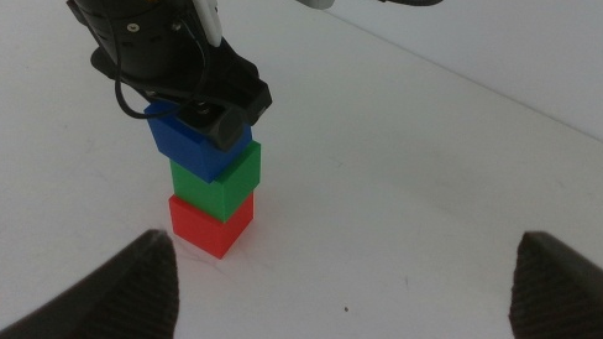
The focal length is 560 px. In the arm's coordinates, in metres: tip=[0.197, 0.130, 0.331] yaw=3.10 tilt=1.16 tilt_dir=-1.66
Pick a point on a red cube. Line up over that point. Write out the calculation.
Red cube: pixel (210, 227)
Spot straight below the gripper: below the picture
Offset right in the picture ≈ -0.064 m
Offset up in the picture ≈ 0.208 m
Picture right, in the arm's axes = (cos(yaw), sin(yaw)) = (cos(3.10), sin(3.10)) = (-0.999, 0.042)
Picture up, in the arm's axes = (-sin(yaw), cos(yaw)) = (-0.042, -0.999)
Move = offset right × picture right + offset up × picture up = -0.064 × (-0.999, 0.042) + 0.208 × (-0.042, -0.999) = (0.055, -0.210) m
Goal = tip + move = (0.197, 0.130) + (0.055, -0.210) = (0.252, -0.080) m
Distance to move = √(0.055² + (-0.210)²) = 0.217 m
Lined up before the move (within 0.02 m)? 0.217 ≥ 0.02, so no
